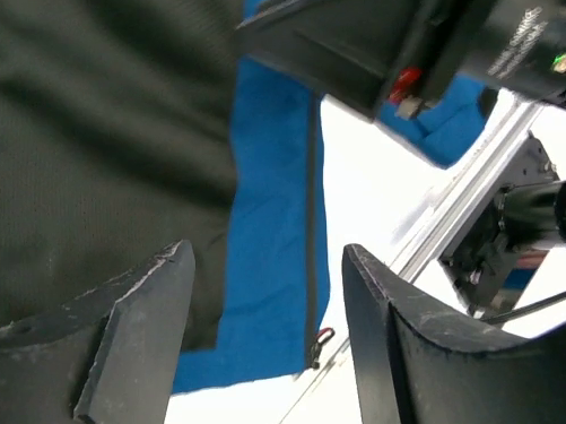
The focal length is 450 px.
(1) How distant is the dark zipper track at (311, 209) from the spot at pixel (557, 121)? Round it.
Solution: about 36 centimetres
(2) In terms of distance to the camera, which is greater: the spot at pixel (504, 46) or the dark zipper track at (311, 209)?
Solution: the dark zipper track at (311, 209)
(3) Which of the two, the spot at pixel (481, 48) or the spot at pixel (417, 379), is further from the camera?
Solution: the spot at pixel (481, 48)
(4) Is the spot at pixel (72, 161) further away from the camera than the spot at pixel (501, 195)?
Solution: no
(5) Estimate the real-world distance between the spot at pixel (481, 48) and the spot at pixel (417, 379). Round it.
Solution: about 17 centimetres
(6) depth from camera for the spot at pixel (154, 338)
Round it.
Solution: about 11 centimetres
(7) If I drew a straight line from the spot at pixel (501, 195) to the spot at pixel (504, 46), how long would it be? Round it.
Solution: about 28 centimetres
